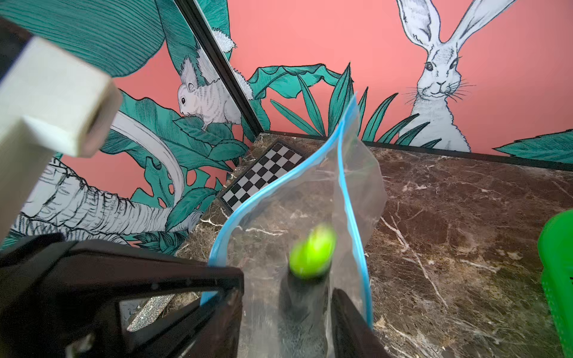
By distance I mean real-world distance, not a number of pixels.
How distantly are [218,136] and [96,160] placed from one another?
0.31 metres

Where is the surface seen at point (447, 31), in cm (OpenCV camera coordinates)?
(25.7, -22.4, 31.5)

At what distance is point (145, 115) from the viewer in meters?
0.48

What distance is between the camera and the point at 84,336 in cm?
7.4

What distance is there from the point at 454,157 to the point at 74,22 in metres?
0.77

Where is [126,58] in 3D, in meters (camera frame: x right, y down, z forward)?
(-0.341, -0.254, 0.434)

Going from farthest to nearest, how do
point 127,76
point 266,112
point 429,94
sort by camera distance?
1. point 266,112
2. point 127,76
3. point 429,94

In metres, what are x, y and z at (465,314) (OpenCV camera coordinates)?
(0.263, 0.175, 0.289)

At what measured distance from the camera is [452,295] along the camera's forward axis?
30.4 centimetres

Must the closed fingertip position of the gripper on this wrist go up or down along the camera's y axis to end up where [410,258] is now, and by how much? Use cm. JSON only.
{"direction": "down", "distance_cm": 7.0}

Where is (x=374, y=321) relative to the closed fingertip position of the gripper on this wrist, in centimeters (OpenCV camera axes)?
(14.6, 15.7, 22.9)

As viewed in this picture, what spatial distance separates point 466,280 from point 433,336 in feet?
0.31

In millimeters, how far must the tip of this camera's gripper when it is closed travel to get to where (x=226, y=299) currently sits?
28

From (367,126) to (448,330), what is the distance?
403 mm

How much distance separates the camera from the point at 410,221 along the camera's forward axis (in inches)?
15.08

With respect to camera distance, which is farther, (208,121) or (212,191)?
(212,191)

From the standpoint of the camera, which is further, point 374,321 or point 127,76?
point 127,76

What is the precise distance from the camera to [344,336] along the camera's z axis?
0.07 meters

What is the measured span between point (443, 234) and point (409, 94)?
0.26 meters

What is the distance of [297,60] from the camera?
0.48 m

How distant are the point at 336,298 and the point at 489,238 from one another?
1.297 ft

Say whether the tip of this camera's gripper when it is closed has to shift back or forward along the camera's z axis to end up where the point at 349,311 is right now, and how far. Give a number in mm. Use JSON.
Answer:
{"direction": "back", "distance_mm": 18}

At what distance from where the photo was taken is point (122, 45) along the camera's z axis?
424 millimetres

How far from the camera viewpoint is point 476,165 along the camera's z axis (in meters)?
0.39

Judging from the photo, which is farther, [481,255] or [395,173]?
[395,173]

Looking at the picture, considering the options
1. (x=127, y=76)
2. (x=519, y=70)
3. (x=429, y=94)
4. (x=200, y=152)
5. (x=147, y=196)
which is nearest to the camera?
(x=519, y=70)

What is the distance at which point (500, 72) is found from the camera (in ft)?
1.05
